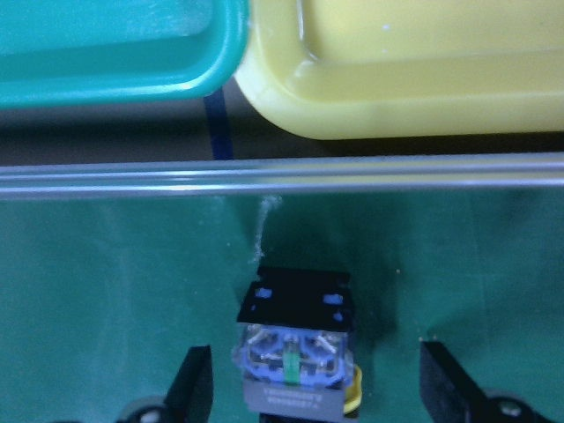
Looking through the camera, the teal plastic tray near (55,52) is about 18.4 cm away.
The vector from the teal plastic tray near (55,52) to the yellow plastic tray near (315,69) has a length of 11.8 cm.
